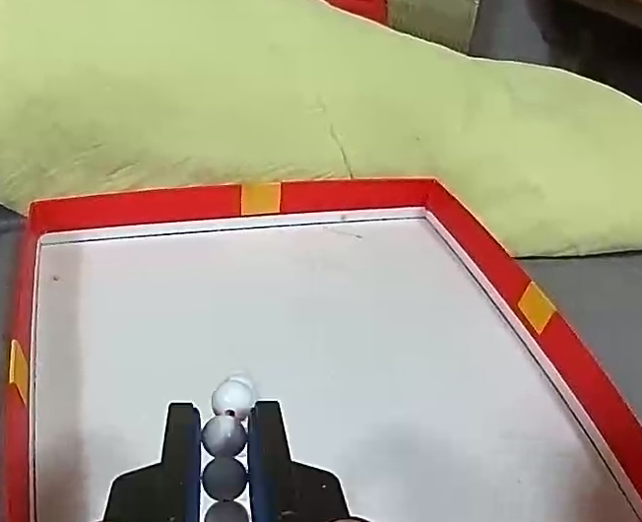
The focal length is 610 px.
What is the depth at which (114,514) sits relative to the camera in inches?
3.36

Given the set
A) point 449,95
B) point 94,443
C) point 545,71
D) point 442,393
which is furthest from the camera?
point 545,71

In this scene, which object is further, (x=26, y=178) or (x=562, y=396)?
(x=26, y=178)

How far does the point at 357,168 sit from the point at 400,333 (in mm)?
122

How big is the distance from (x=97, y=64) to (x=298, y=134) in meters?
0.128

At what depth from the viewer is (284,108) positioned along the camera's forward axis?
36.0 cm

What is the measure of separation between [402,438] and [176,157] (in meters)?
0.205

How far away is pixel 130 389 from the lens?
25.8cm

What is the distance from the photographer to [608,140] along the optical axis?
45.1 centimetres

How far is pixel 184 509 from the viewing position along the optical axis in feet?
0.284

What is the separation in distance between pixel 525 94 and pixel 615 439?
0.990 feet

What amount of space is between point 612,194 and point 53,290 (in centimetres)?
40.7

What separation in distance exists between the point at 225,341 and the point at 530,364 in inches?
6.44

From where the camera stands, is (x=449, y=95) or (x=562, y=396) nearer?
(x=562, y=396)

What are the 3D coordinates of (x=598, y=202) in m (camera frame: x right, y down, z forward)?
(0.218, -0.045, 0.435)

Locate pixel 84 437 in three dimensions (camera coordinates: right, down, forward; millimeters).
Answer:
(-97, 75, 232)

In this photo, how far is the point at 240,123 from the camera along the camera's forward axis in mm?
352

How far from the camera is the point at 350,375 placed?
0.287 metres

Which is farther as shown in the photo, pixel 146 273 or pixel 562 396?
pixel 146 273

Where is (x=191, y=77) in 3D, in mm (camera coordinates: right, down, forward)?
(-73, -107, 333)

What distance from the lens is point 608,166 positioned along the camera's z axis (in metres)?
0.440

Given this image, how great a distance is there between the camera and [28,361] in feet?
0.806

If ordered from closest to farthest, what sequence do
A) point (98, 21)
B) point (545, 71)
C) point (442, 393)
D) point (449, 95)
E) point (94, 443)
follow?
point (94, 443)
point (442, 393)
point (98, 21)
point (449, 95)
point (545, 71)
